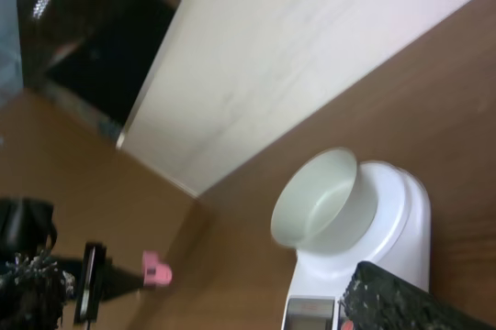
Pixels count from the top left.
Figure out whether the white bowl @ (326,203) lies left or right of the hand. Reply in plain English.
With respect to the fingers, the white bowl @ (326,203) is located on the right.
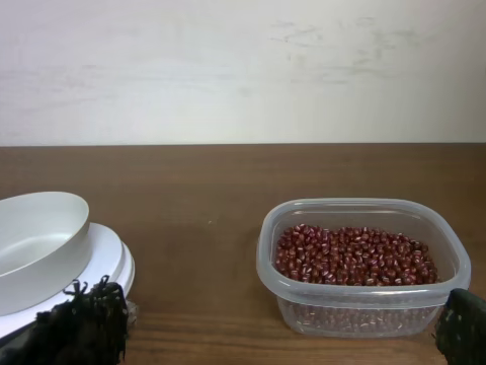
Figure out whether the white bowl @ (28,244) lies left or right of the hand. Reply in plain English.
With respect to the fingers, the white bowl @ (28,244) is located on the left.
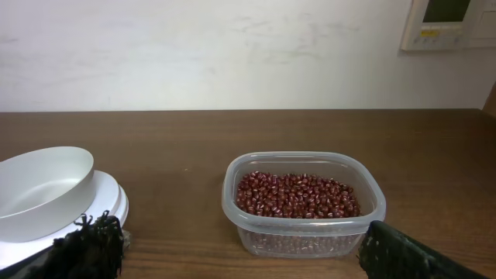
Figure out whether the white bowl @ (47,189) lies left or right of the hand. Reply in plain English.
With respect to the fingers, the white bowl @ (47,189) is located on the left.
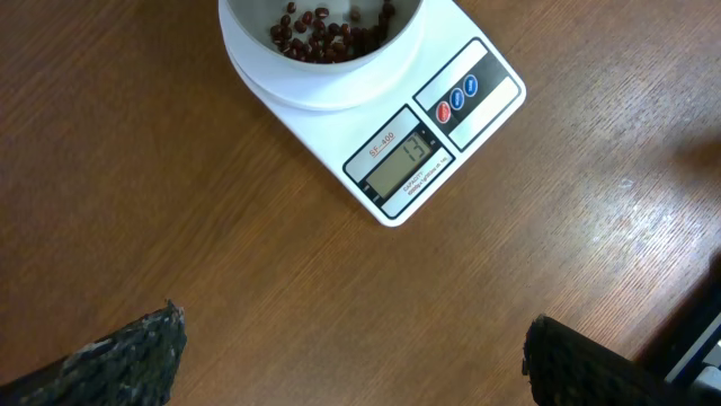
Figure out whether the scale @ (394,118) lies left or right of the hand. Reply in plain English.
With respect to the fingers, the scale @ (394,118) is located on the right.
